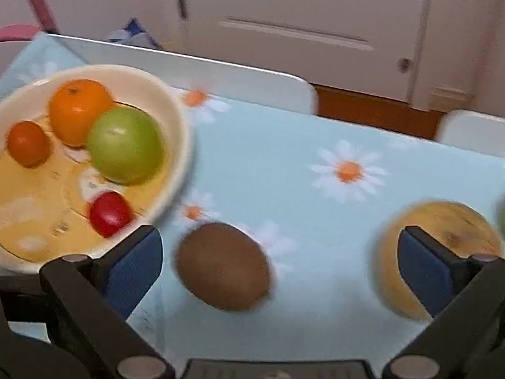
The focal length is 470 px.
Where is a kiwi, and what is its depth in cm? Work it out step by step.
Location: (223, 267)
Endpoints: (183, 238), (264, 296)
Size in the image = √((264 - 183)² + (296 - 238)²) = 100 px
Actual size ≈ 5.8 cm
Distance from the camera = focal length · actual size / size in the image = 470 · 5.8 / 100 = 27.3 cm
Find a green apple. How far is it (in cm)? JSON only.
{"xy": [126, 140], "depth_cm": 29.9}
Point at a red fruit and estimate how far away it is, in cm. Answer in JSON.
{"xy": [108, 213], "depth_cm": 28.3}
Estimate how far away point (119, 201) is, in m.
0.29
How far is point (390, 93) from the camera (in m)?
1.44
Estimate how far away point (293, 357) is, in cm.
24.4
